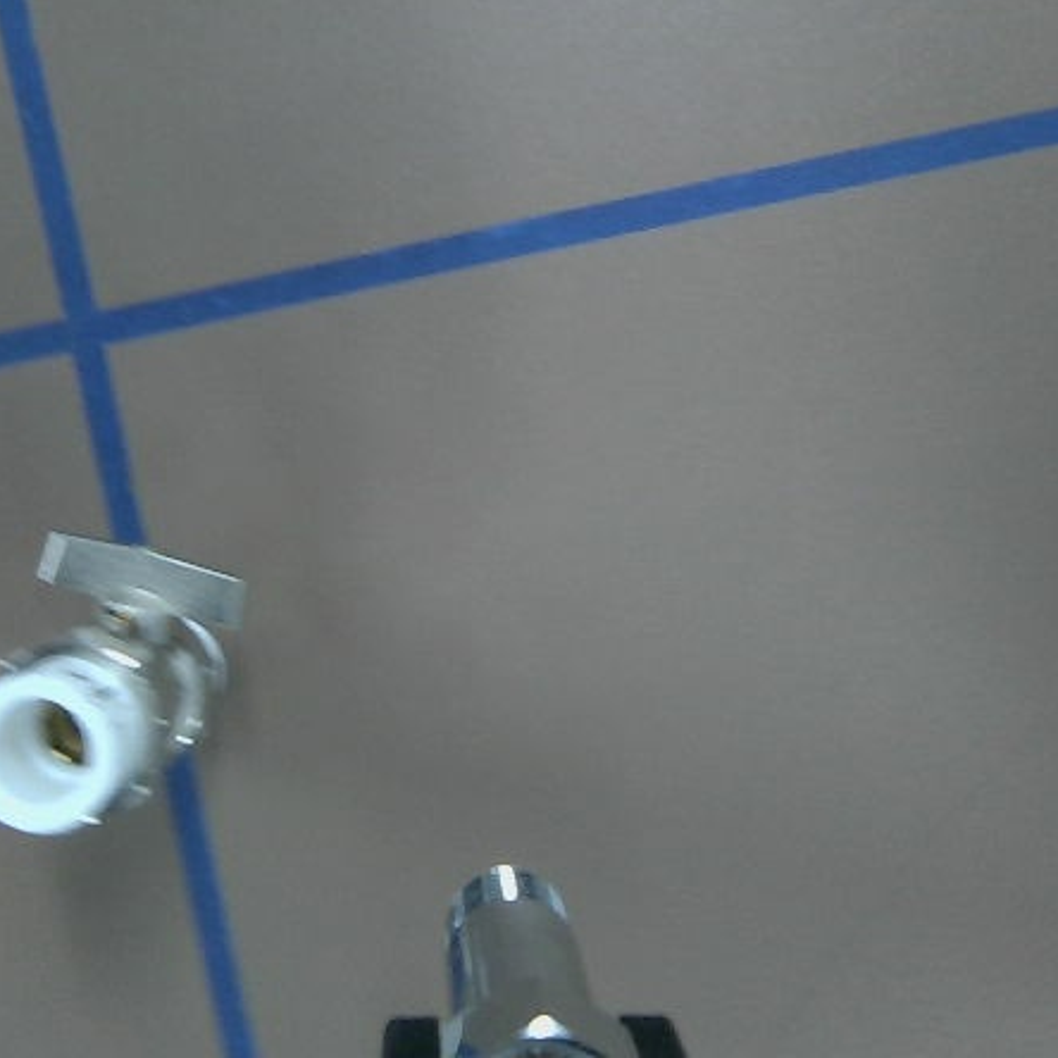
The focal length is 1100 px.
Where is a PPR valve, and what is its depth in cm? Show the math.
Position in the image: (65, 742)
Edges: (29, 830), (165, 558)
Apparent size = √((165 - 29)² + (830 - 558)²) = 304 px
Real size ≈ 7.2 cm
Depth = focal length · real size / apparent size = 1100 · 7.2 / 304 = 26.1 cm
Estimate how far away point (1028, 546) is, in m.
0.306
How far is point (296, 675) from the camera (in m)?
0.322
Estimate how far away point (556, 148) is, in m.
0.312
